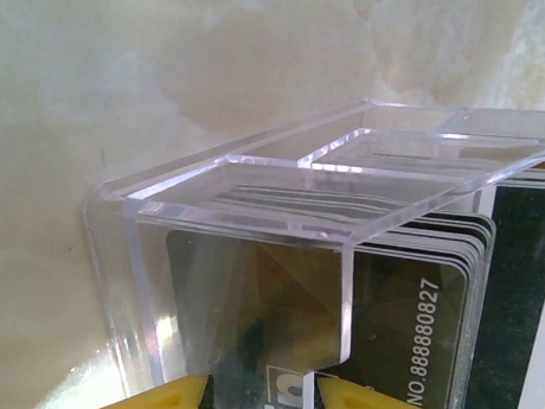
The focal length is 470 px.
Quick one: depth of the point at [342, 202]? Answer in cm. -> Roughly 8.5 cm.
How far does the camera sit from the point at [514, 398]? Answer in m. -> Roughly 0.102 m.
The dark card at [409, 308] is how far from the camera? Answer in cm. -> Roughly 7.8 cm.
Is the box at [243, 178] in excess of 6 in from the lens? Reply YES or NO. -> NO.
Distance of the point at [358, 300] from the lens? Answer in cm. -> Roughly 8.1 cm.
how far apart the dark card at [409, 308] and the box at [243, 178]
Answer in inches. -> Roughly 1.8 in.
